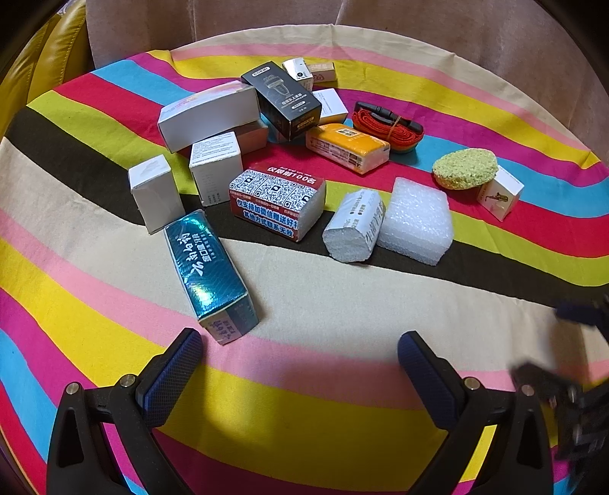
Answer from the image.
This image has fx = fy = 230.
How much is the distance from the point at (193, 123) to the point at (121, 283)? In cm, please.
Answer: Estimated: 12.5 centimetres.
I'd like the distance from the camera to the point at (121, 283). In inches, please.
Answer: 4.5 inches from the camera.
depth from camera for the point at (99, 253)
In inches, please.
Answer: Somewhere near 5.0 inches.
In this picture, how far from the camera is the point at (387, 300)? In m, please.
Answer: I'd say 0.114 metres.
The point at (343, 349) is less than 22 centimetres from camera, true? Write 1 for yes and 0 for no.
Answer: 1
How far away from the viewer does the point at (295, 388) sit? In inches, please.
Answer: Roughly 3.4 inches from the viewpoint.
